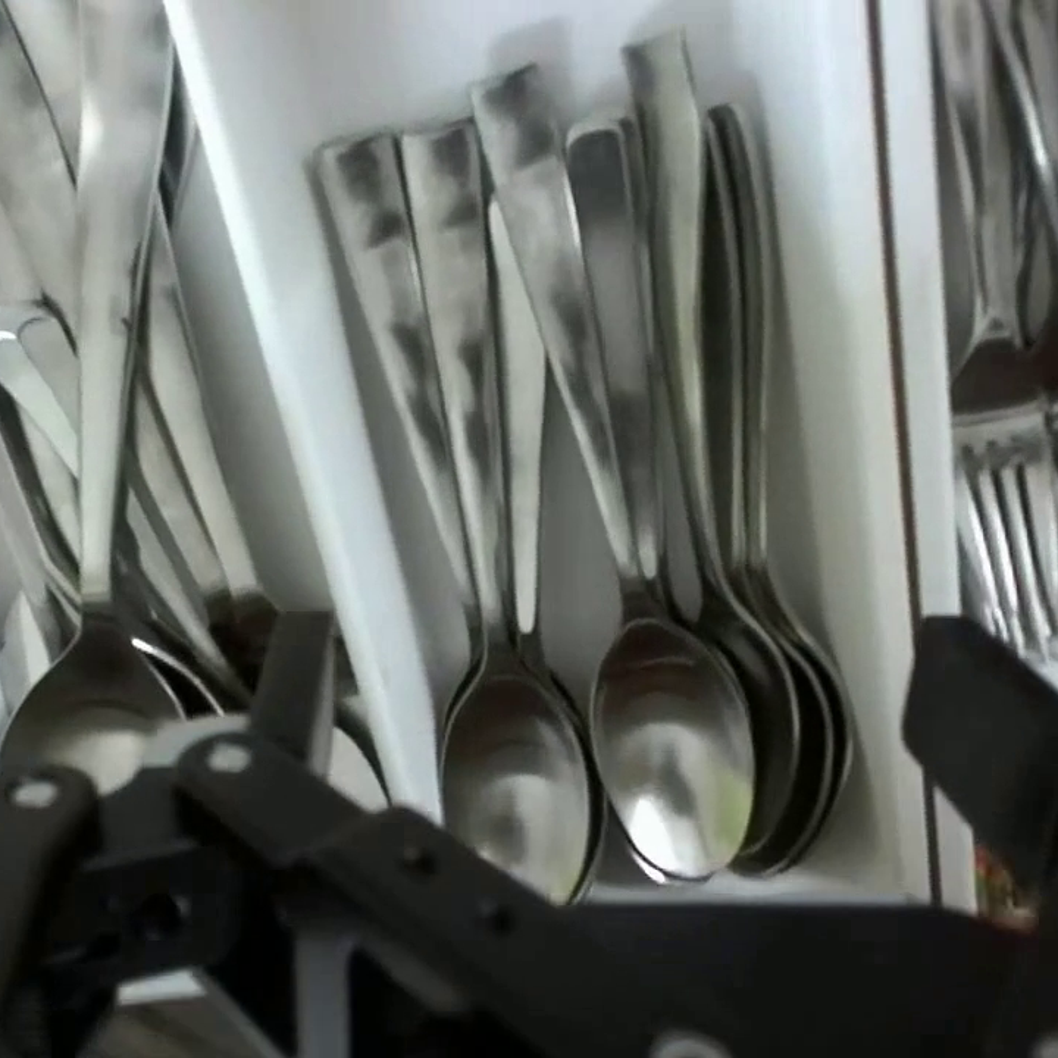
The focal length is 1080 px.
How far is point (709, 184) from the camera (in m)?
0.23
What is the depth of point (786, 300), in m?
0.24
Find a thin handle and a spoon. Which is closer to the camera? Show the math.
Thin handle: pixel (512, 100), depth ≈ 23.4 cm
Spoon: pixel (669, 722), depth ≈ 26.5 cm
Compare the depths: 23.4 < 26.5
Closer to the camera: thin handle
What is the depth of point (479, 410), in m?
0.26
